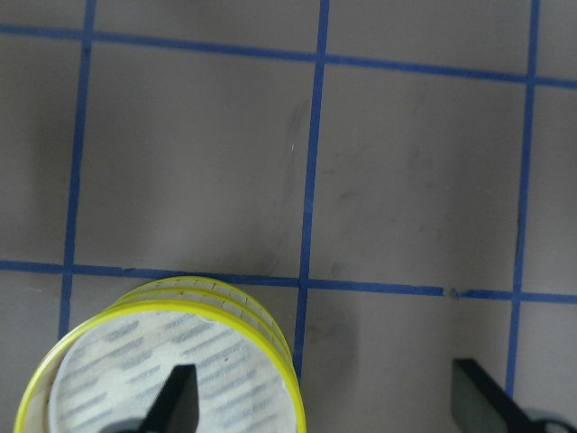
dist the spot at 392,115 to the spot at 27,228 (inches):
15.8
distance from camera to the spot at 314,241 (inches):
17.6
point-to-point distance the spot at 451,200–the spot at 563,29 (inches):
9.2
the spot at 27,228 vs the spot at 279,382 closest:
spot at 279,382
dist the spot at 525,104 to the spot at 279,382 (inches):
15.5
the spot at 525,104 z distance from camera (inches):
18.2
